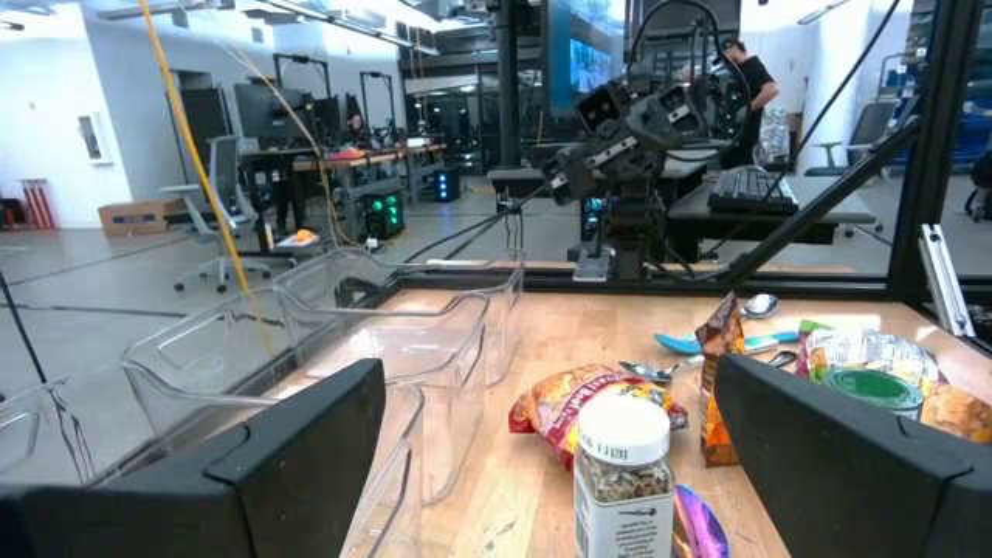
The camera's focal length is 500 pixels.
### When rendering a z-buffer whose values increase with distance from the camera, which has the smaller value, the packet at (549, 403) or the white-lidded jar at (625, 479)?
The white-lidded jar

### Suppose someone insists the packet at (549, 403) is not closer to the camera than the white-lidded jar at (625, 479). Are they right or wrong?
Right

